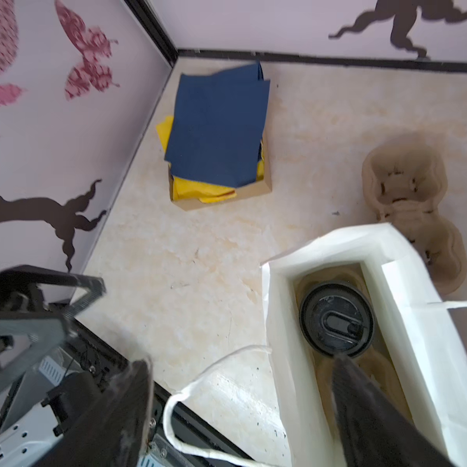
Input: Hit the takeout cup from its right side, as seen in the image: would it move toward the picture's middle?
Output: Yes.
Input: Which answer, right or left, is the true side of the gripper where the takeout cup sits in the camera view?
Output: Right.
